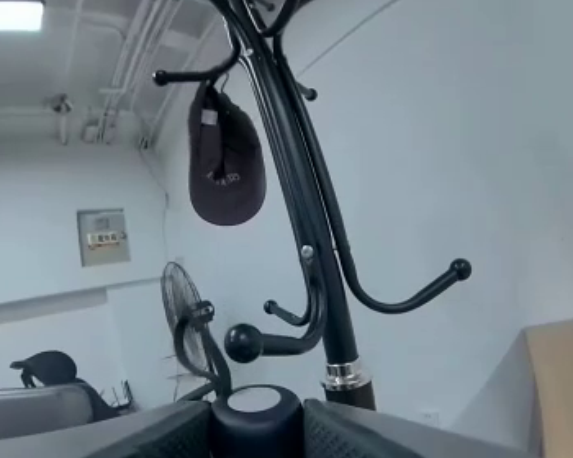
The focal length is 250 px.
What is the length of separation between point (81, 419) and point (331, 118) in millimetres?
1382

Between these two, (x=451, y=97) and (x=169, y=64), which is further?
(x=169, y=64)

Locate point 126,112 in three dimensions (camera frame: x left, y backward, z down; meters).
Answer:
(1.609, -2.245, -1.301)

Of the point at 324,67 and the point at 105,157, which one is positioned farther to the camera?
the point at 105,157

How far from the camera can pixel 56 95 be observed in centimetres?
168.0

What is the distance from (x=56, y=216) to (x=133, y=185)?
89.1cm

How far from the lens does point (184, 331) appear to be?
1737 mm

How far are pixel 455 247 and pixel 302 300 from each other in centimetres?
82.8

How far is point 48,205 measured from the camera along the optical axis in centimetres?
178.2

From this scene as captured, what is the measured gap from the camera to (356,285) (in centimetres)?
23.6

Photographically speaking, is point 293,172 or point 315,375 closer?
point 293,172

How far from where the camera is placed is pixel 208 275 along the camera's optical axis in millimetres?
2036

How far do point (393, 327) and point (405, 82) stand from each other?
1.060 meters

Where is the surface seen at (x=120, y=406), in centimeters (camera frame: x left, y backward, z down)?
(145.7, -152.0, 152.3)

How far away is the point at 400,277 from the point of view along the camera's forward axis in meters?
1.014

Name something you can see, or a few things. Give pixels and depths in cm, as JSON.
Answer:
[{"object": "folded black umbrella", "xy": [259, 449], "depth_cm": 7.6}, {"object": "black coat stand", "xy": [311, 226], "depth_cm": 24.0}]

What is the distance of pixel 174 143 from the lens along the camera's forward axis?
2.463 meters

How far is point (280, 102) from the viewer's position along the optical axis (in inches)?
10.78
